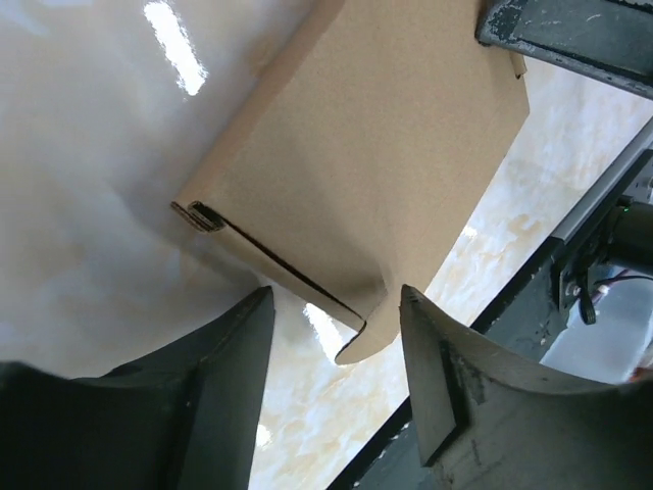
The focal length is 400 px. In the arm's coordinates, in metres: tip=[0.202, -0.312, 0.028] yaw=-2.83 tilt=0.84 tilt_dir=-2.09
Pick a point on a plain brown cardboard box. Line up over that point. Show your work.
Plain brown cardboard box: at (343, 183)
Going straight down, the gripper lands at: (334, 296)
Gap right in the picture ≈ -0.005 m (as if seen from straight overhead; perspective puts the point's pixel right of the landing spot)
Gap up in the picture ≈ 0.045 m
Picture right, in the arm's axes = (cos(yaw), sin(yaw)) = (cos(-2.83), sin(-2.83)) = (-0.952, -0.307)
Picture up, in the arm's axes = (-sin(yaw), cos(yaw)) = (0.307, -0.952)
Move = gap right * picture right + gap up * picture up = -0.005 * (-0.952, -0.307) + 0.045 * (0.307, -0.952) = (0.019, -0.041) m
New position = tip + move = (0.202, -0.312) + (0.019, -0.041) = (0.221, -0.353) m
Distance to move = sqrt(0.019^2 + (-0.041)^2) = 0.045 m
Lined up before the move (within 0.02 m)? 0.045 >= 0.02, so no
